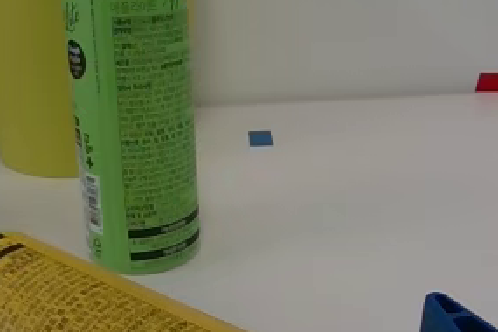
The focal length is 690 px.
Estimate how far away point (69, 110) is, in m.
0.49
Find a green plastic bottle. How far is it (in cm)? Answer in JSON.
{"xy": [124, 2], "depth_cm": 32.0}
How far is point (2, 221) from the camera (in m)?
0.44
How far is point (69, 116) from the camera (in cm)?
48.8
